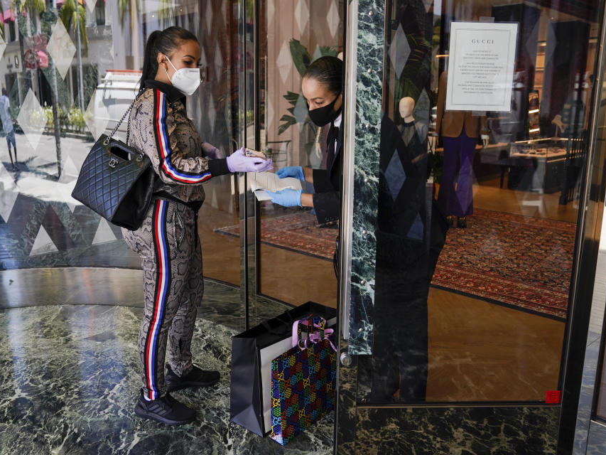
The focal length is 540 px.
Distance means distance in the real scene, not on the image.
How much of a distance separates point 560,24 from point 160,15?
7.31 feet

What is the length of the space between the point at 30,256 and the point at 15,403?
1.31m

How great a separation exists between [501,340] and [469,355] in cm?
12

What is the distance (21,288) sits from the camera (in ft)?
11.4

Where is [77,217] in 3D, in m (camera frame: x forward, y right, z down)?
(3.44, -1.42, -0.06)

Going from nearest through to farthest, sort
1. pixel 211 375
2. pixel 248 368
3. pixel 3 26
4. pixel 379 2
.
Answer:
pixel 379 2
pixel 248 368
pixel 211 375
pixel 3 26

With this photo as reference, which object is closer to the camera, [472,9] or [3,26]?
[472,9]

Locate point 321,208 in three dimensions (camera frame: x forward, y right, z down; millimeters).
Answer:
(1992, 68, -69)

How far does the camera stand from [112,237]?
3.47 meters

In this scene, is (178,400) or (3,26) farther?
(3,26)

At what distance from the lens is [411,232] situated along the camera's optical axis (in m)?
1.71

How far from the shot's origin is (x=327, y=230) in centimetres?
242

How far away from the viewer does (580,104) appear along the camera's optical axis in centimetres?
160

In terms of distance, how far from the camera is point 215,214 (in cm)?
312

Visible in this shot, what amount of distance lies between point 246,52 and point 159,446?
1794 mm

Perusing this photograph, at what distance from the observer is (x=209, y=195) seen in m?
3.11

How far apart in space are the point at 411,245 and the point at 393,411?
59 cm

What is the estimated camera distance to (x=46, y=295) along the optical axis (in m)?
3.51

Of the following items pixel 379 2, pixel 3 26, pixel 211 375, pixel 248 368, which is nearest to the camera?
pixel 379 2

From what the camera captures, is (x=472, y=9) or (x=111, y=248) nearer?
(x=472, y=9)

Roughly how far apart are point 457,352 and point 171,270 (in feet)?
3.53

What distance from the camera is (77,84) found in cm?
325

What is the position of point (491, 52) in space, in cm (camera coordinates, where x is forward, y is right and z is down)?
(158, 56, -51)
